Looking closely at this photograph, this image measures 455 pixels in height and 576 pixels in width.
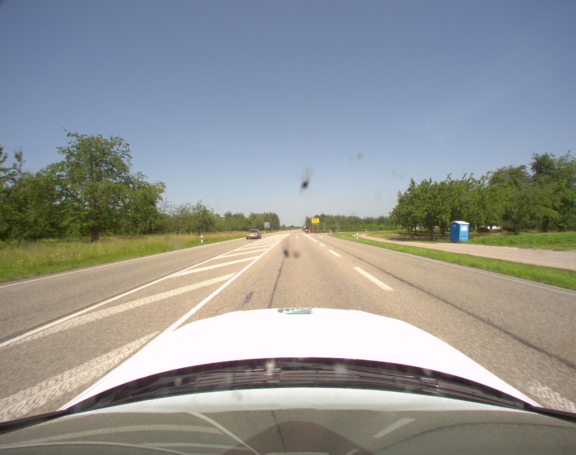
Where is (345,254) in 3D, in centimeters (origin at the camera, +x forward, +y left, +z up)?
(1185, -294, -153)

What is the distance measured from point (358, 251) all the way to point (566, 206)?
42695mm

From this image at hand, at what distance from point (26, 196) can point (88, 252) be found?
12194 millimetres

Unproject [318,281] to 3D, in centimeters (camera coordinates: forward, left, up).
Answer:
(610, -74, -153)

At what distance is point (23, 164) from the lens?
1919 centimetres

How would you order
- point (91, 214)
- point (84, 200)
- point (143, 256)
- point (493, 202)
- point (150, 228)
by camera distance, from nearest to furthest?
1. point (143, 256)
2. point (84, 200)
3. point (91, 214)
4. point (493, 202)
5. point (150, 228)

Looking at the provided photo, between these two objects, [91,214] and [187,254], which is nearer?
[187,254]

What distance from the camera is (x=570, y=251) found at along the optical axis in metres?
12.9

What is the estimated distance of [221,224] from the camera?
5294 centimetres

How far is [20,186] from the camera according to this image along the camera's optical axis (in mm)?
19185

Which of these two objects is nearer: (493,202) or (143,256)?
(143,256)

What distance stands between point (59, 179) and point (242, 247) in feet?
55.0

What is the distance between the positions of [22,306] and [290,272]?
614 centimetres

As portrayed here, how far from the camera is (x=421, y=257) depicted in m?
10.4

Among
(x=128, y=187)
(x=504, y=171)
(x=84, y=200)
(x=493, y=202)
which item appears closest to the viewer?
(x=84, y=200)

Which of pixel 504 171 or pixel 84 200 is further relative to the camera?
pixel 504 171

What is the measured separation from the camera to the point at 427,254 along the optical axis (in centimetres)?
1049

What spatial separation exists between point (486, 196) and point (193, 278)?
3109 cm

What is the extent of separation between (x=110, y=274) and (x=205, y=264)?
314cm

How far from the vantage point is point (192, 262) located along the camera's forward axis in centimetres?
1005

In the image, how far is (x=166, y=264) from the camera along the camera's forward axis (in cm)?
942

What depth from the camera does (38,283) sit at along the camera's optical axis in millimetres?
6300

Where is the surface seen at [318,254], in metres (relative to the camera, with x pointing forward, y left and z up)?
(12.22, -1.52, -1.57)
